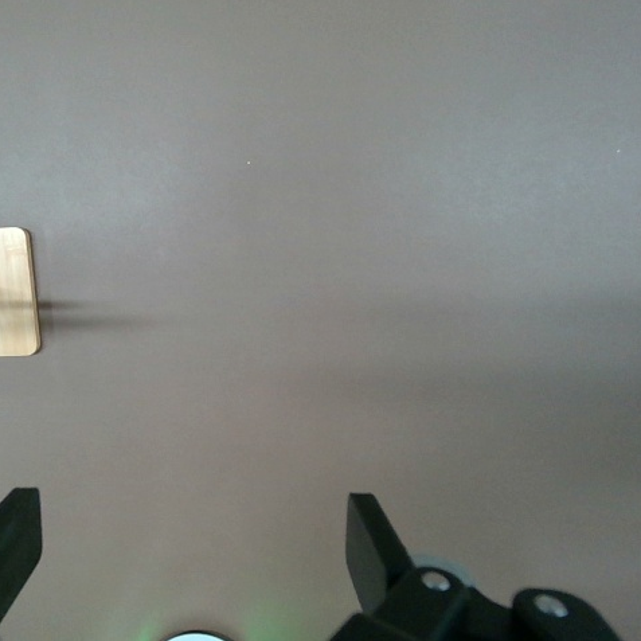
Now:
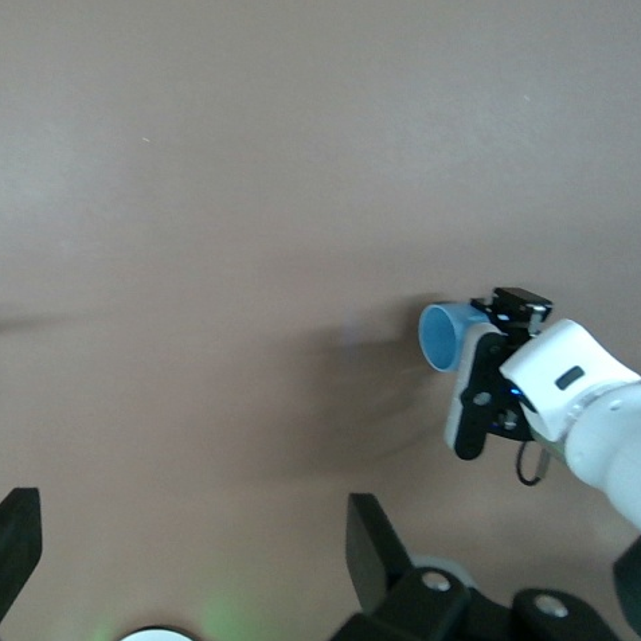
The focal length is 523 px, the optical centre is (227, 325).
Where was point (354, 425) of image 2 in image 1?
[417, 453]
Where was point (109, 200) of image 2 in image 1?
[208, 216]
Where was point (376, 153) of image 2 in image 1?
[464, 193]
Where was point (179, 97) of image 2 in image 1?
[283, 127]
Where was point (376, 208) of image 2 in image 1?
[460, 245]
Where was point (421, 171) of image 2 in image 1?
[506, 213]
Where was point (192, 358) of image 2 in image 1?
[268, 371]
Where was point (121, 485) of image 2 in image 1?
[186, 487]
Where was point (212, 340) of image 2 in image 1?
[289, 356]
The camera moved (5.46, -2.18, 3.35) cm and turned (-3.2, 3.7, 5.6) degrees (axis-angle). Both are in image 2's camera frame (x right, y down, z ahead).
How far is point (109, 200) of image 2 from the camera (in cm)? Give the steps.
Match in image 1: (208, 216)
Lens distortion: small
With the camera's turn undone = (208, 216) rotated by (3.2, -3.7, -5.6) degrees = (161, 189)
Disparity in x = 161 − 109 = 52 px
Pixels from centre = 161 − 227 = -66 px
Depth = (focal length × move right − pixels from centre × move ahead) / disparity = (523 × 5.46 − (-66) × 3.35) / 52 = (2855.58 − (-221.1)) / 52 = 3076.68 / 52 = 59.2 cm
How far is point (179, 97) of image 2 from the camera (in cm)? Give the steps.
Match in image 1: (283, 127)
Lens distortion: small
With the camera's turn undone = (283, 127) rotated by (3.2, -3.7, -5.6) degrees = (229, 91)
Disparity in x = 229 − 179 = 50 px
Pixels from centre = 229 − 227 = 2 px
Depth = (focal length × move right − pixels from centre × move ahead) / disparity = (523 × 5.46 − 2 × 3.35) / 50 = (2855.58 − 6.7) / 50 = 2848.88 / 50 = 57.0 cm
